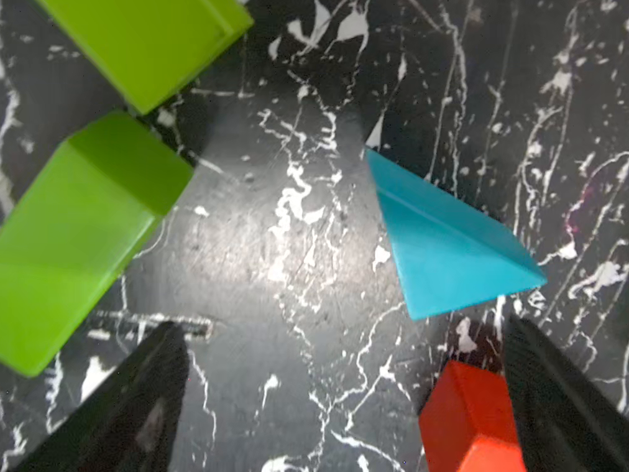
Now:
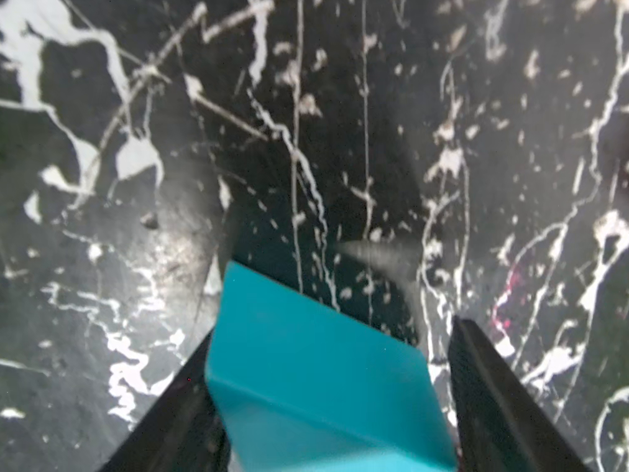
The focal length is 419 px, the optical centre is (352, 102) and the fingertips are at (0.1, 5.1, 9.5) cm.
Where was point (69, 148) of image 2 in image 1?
[312, 9]
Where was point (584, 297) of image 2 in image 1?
out of view
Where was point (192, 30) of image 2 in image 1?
out of view
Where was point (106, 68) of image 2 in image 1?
out of view
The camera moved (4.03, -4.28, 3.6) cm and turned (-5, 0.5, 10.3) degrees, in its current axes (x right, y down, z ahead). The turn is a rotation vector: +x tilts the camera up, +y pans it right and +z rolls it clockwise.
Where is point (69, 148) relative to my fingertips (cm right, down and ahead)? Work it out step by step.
Same point in image 1: (312, 9)
Lens distortion: small
Without the rotation = (312, 9) rotated by (5, -0.5, -10.3) degrees = (288, -21)
Disparity in x = 288 - 69 = 219 px
Pixels from centre = 288 - 352 = -64 px
Depth = (focal length * move right - pixels from centre * move ahead) / disparity = (419 * 4.03 - (-64) * 3.6) / 219 = (1688.57 - (-230.4)) / 219 = 1918.97 / 219 = 8.8 cm
Right of the camera = (x - centre x) * depth / focal length = (69 - 352) * 8.8 / 419 = -5.9 cm
Down from the camera = (y - centre y) * depth / focal length = (148 - 102) * 8.8 / 419 = 1.0 cm
Offset = (right, down, depth) - fingertips = (-5.9, 1.0, 8.8) - (0.1, 5.1, 9.5) = (-6.0, -4.1, -0.7) cm
Between the fingers? no
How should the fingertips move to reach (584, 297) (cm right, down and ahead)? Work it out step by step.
Same point in image 1: out of view, so can't triangulate
Estimated depth: about 11.6 cm
Right of the camera: about 6.5 cm
Down from the camera: about 5.1 cm
Offset = (right, down, depth) - fingertips = (6.5, 5.1, 11.6) - (0.1, 5.1, 9.5) = (6.4, 0.0, 2.1) cm
Between the fingers? no
